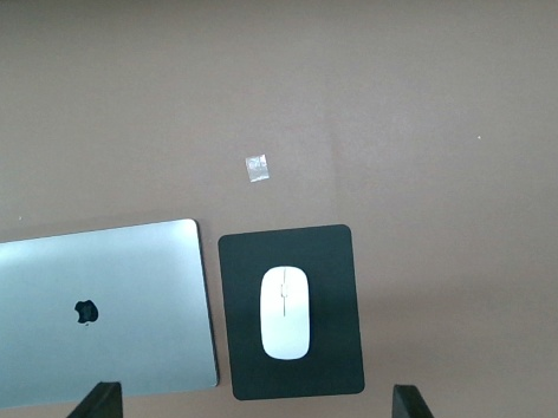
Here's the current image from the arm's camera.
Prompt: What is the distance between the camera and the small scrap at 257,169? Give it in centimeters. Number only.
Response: 55.7

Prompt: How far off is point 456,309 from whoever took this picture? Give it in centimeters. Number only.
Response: 53.4

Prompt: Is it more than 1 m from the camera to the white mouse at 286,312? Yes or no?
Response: no

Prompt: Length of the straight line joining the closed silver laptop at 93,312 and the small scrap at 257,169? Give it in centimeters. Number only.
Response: 27.0

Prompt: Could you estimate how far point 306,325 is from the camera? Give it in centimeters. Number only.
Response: 53.0

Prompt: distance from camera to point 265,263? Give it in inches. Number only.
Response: 21.9

